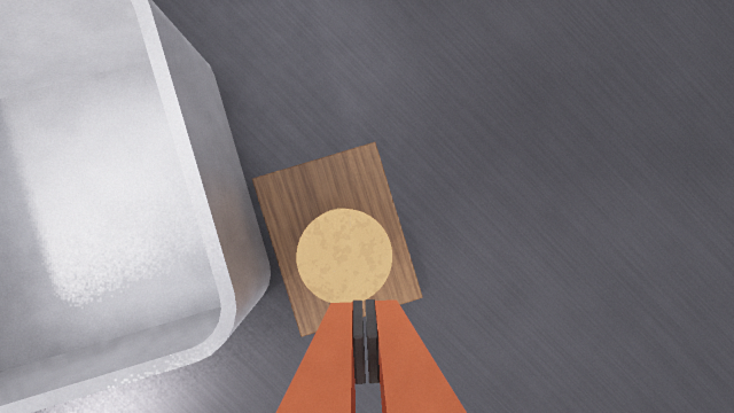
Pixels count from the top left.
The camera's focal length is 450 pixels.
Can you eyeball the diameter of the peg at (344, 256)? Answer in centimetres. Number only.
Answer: 2.9
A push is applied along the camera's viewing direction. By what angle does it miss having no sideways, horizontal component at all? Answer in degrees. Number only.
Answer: 4
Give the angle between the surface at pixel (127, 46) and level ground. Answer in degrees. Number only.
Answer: 90
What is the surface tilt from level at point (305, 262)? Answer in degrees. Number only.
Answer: 0
